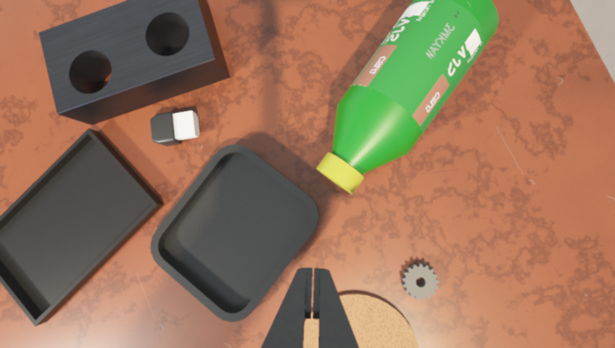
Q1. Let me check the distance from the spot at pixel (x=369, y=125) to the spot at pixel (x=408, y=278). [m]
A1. 0.115

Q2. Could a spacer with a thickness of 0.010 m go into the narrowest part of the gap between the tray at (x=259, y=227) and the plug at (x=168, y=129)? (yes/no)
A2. Yes

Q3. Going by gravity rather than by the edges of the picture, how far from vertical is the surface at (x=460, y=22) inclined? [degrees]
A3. 78

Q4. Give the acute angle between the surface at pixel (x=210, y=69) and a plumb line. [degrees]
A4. 0

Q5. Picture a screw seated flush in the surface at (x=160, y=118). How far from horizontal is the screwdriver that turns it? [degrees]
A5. 88

